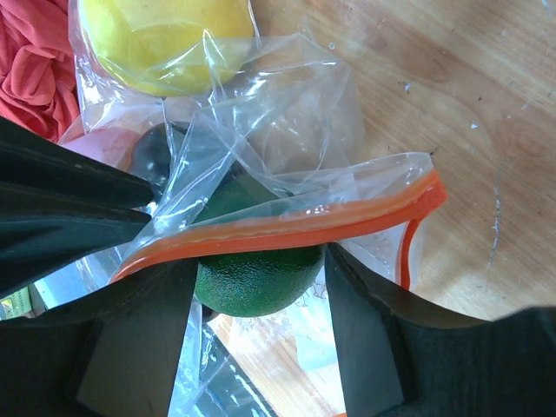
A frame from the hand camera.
Were the wrist camera rolled upside down about its lens axis, would the orange zip strip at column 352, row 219 show up to the left or right of the yellow fruit at column 157, row 45?
Options: left | right
left
If your gaze crosses the photo side to side and lands on the yellow fruit at column 157, row 45 later than the orange zip strip, which edge is it heading toward, right or left?
Options: left | right
left
To make 'the yellow fruit at column 157, row 45 is ___ the camera than the orange zip strip' true, which would you put in the blank, closer to or farther from?
Options: closer to | farther from
farther from
Using top-left origin pixel coordinates, which of the yellow fruit at column 157, row 45 or the orange zip strip has the maximum vertical coordinate?
Options: the orange zip strip | the yellow fruit
the orange zip strip
